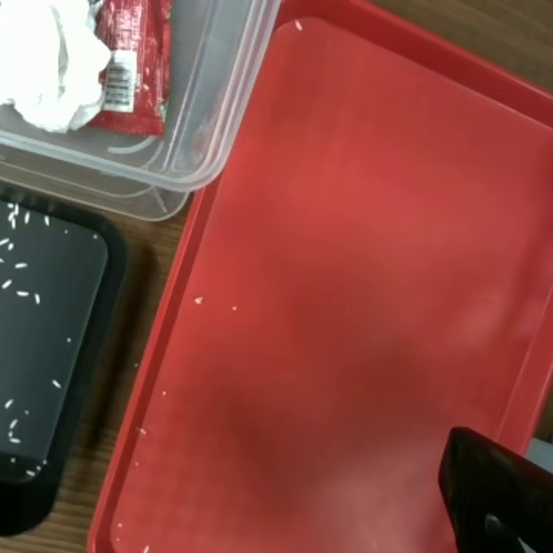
How far past the fingertips, in the pointing direction, is the red plastic serving tray at (398, 223) (cm)?
Answer:
25.4 centimetres
As seen by the hand camera, should the hand move up or down to line up on the red wrapper?
Answer:
up
Advance the TCP 10 centimetres along its approach direction: would it remain short of the red wrapper?
Answer:
yes
For alignment with the red wrapper, what lateral step should the arm take (cm)?
Answer:
3.9 centimetres left
What is the remaining forward travel for the fingers to reach the black tray at (40, 340) (cm)?
Answer:
18.3 centimetres
From the jaws, how far left or right is the red plastic serving tray at (398, 223) (cm)?
Answer:
13.5 centimetres right
Tell me if the black tray at (40, 340) is further right than the fingers.
Answer:
no
